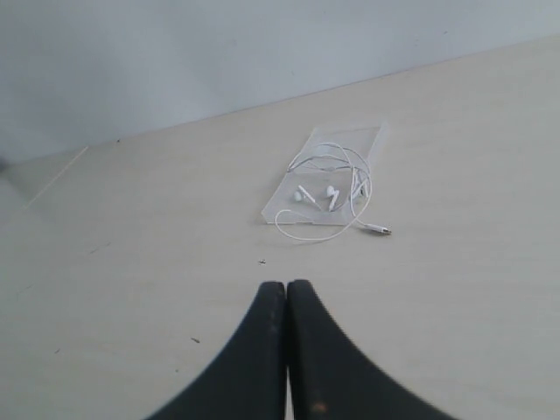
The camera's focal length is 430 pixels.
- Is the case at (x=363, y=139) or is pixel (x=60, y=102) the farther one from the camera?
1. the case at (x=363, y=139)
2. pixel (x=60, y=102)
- 2. pixel (x=60, y=102)
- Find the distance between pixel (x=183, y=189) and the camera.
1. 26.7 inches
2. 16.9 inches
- 1. 26.7 inches
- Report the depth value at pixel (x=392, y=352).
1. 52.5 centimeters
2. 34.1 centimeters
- 2. 34.1 centimeters
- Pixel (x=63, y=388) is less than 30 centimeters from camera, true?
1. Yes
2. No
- 2. No
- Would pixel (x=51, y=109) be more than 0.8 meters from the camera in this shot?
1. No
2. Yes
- 2. Yes
